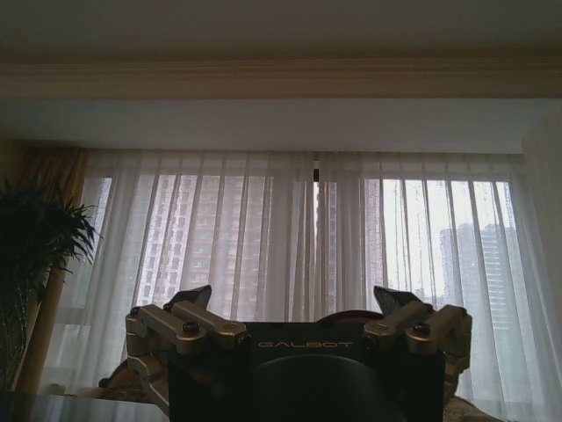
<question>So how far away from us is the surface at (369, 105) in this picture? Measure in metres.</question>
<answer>about 2.044 metres</answer>
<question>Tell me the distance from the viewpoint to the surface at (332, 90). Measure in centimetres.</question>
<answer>about 198.8 centimetres</answer>
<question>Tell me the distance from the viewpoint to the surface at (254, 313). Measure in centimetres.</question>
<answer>about 248.2 centimetres</answer>
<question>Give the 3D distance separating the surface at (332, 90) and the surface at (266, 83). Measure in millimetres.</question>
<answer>about 390 millimetres</answer>
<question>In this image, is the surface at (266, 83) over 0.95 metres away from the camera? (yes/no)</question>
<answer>yes</answer>
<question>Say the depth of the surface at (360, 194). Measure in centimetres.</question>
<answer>about 274.5 centimetres</answer>
